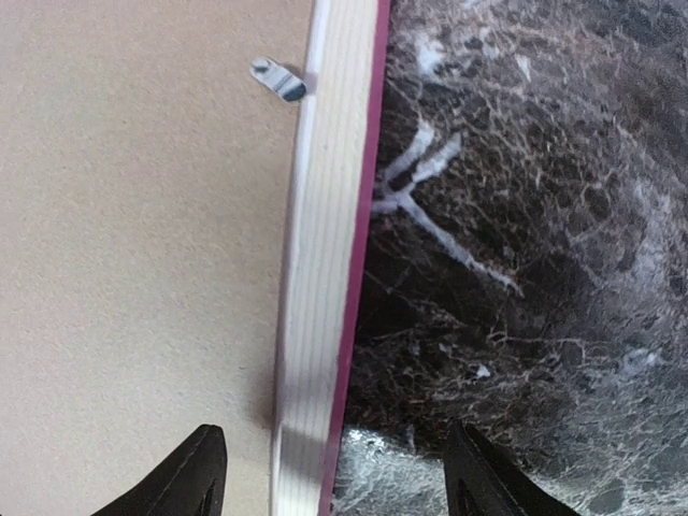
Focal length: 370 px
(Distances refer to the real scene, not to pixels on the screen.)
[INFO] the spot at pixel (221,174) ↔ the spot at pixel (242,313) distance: 4.3 cm
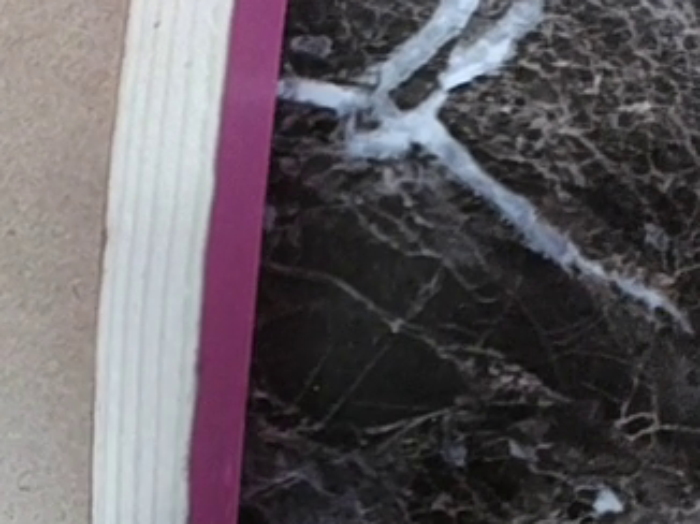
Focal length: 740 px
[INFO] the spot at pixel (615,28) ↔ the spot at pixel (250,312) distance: 6.4 cm
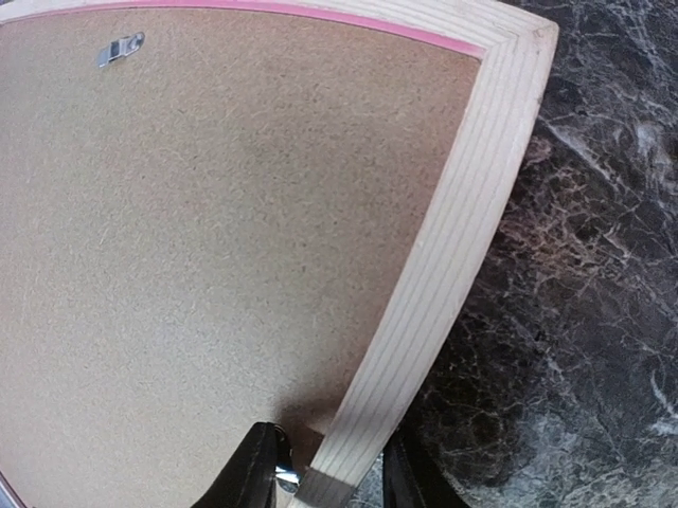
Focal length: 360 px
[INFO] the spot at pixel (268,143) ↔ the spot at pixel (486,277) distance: 6.7 cm
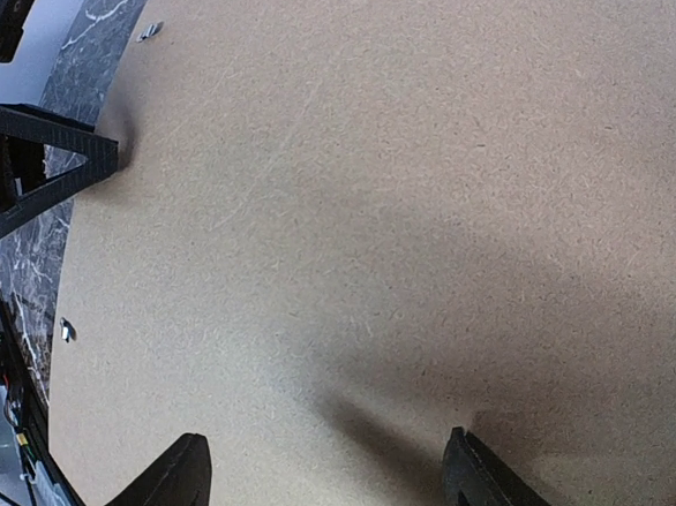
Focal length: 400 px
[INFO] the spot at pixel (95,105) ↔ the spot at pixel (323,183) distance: 27.8 cm
